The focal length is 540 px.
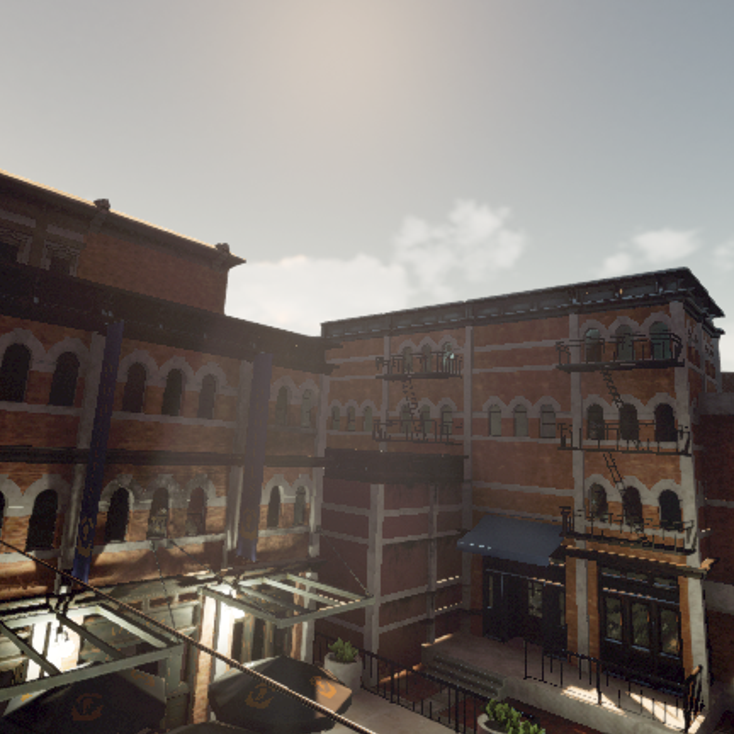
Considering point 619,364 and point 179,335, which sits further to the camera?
point 619,364

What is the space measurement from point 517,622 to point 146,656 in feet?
48.2

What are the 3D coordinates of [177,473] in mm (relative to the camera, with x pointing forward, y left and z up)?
(12966, 4576, -2520)

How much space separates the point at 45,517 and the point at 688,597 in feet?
53.7

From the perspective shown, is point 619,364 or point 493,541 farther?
point 493,541

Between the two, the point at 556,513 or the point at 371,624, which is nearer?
the point at 371,624

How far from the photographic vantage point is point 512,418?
65.2 feet

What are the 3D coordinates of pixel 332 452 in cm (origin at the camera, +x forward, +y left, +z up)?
(1851, 124, -285)

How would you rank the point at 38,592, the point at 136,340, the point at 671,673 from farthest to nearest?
the point at 671,673, the point at 136,340, the point at 38,592

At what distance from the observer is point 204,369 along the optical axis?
1364 centimetres

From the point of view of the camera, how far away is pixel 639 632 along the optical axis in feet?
55.2

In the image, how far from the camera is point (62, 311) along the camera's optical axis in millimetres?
10877

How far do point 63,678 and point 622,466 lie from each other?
1550 cm

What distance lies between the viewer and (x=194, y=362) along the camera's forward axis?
13.4 metres

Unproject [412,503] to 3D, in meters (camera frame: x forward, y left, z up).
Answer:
(18.40, -1.42, -4.48)

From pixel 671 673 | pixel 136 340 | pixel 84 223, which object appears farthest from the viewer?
pixel 84 223

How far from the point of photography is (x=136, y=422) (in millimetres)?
12220

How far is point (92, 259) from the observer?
18.1 metres

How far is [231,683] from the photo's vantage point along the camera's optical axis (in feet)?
34.6

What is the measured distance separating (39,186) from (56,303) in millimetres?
8266

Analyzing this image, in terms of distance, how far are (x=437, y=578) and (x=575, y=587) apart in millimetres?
4352

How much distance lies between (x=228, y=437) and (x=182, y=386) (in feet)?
6.08

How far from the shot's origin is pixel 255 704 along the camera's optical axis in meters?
9.92
